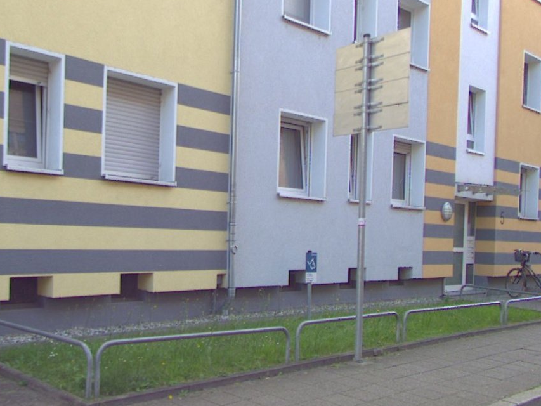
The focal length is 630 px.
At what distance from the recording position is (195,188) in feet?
29.3

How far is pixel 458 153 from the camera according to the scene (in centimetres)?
1476

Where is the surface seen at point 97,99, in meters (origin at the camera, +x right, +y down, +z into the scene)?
(-2.12, -1.23, 7.56)

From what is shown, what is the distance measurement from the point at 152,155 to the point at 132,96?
2.66 feet

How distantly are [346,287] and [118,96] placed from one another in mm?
5852

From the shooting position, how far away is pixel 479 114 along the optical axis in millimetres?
16164

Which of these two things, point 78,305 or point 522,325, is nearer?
point 78,305

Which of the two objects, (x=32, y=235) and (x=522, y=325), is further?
(x=522, y=325)

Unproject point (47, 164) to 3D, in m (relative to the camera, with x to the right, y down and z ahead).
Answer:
(-2.69, -0.46, 7.32)

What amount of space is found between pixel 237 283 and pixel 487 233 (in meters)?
8.98

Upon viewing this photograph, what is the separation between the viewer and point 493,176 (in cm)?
1630

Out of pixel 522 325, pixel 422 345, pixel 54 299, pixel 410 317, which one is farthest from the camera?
pixel 522 325

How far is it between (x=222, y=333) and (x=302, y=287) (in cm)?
383

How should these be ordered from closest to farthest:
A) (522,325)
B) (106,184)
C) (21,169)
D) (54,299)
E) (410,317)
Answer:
(21,169) → (54,299) → (106,184) → (410,317) → (522,325)

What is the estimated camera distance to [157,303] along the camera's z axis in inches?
273

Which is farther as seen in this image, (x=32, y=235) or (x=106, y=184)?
(x=106, y=184)

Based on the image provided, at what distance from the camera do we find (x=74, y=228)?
23.9 ft

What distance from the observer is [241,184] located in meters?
9.73

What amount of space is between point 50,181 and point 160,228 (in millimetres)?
1828

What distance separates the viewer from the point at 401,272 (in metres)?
13.1

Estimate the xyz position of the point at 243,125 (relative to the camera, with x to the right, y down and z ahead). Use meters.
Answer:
(-0.44, -1.13, 9.72)

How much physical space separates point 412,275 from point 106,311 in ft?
24.8

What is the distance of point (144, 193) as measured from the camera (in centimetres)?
819
